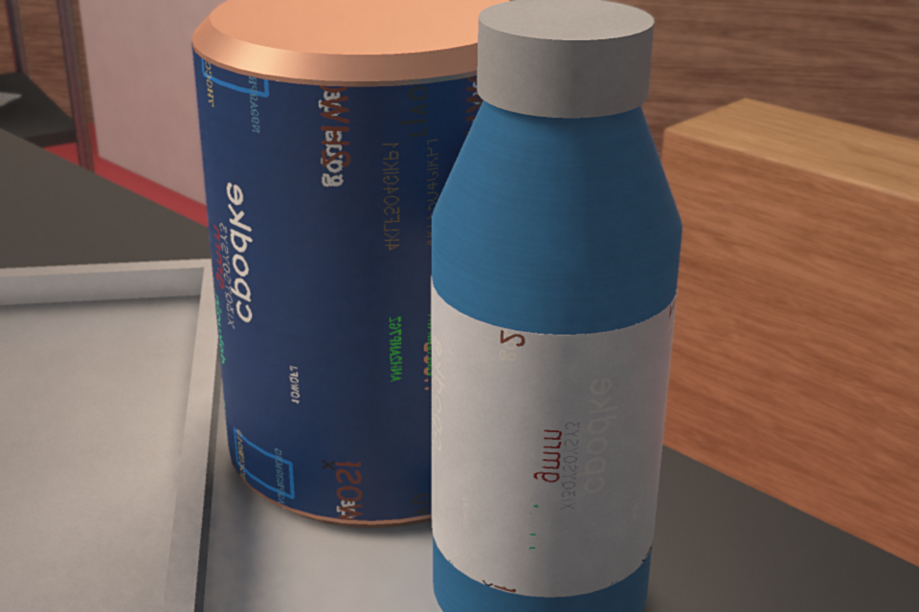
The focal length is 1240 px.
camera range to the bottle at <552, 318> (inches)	8
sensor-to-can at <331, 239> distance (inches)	10
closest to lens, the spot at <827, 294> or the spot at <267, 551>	spot at <267, 551>
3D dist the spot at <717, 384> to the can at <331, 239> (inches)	60
